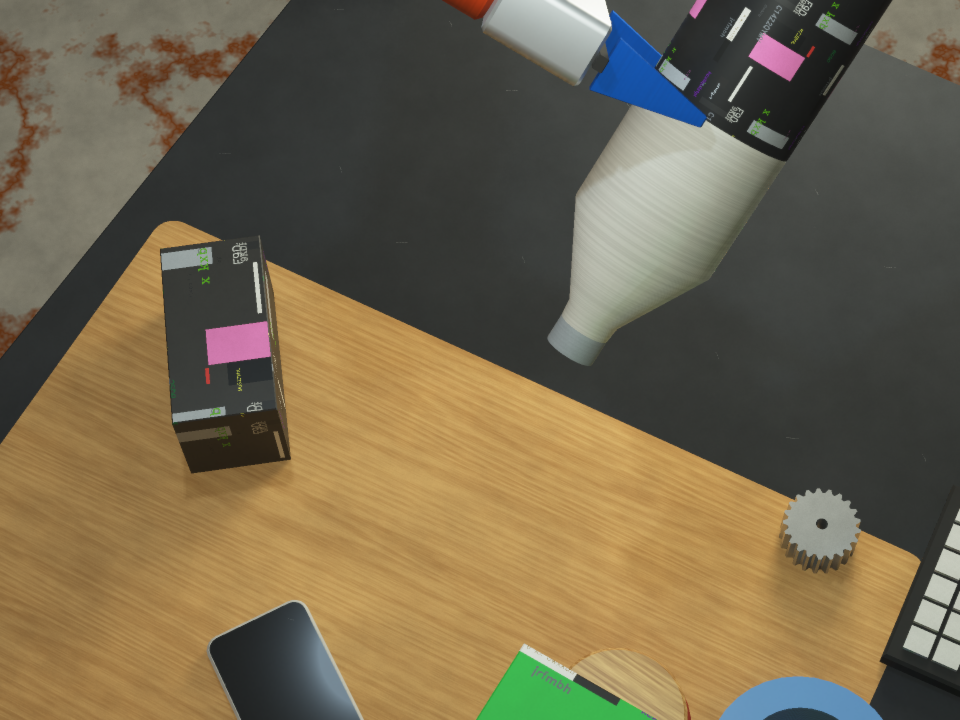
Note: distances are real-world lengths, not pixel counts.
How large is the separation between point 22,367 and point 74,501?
11.2cm

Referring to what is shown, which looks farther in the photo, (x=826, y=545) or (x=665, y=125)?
(x=826, y=545)

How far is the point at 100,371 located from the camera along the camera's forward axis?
1.281m

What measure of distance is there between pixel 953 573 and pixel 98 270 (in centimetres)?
62.0

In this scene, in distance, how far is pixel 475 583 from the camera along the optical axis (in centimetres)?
119.9

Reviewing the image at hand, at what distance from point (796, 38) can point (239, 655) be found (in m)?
0.518

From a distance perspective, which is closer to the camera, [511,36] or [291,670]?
[511,36]

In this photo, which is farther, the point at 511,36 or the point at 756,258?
the point at 756,258

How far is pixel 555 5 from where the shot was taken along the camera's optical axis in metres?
0.942

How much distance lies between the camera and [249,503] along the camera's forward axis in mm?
1230

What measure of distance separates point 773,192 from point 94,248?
48.7cm

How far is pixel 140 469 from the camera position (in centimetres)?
124.4

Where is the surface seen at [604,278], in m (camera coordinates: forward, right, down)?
(1.015, 0.068, -0.044)

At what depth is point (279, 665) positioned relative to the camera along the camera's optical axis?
1168 millimetres

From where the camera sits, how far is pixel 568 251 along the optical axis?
1.317 metres

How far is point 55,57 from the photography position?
2.470 meters

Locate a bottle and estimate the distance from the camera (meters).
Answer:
(708, 172), 0.980 meters

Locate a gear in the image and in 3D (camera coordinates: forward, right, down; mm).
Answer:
[819, 531], at (1184, 216, 109)

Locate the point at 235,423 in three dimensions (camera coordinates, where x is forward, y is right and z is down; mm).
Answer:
(1187, -156, 40)
